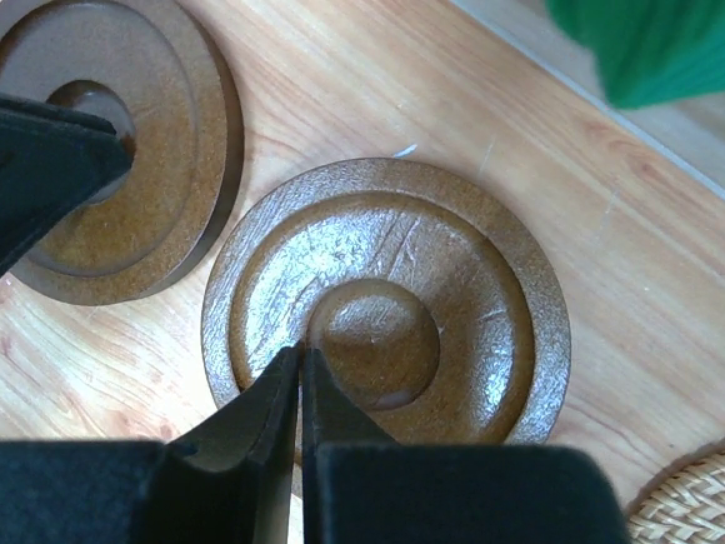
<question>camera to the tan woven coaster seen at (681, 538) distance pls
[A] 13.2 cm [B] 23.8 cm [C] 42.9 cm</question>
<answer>A</answer>
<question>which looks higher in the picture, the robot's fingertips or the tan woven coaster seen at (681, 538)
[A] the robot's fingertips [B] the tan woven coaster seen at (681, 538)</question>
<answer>A</answer>
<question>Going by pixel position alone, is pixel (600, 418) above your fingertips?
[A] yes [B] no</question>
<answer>B</answer>
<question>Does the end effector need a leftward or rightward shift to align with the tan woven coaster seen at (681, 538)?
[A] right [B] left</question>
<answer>A</answer>
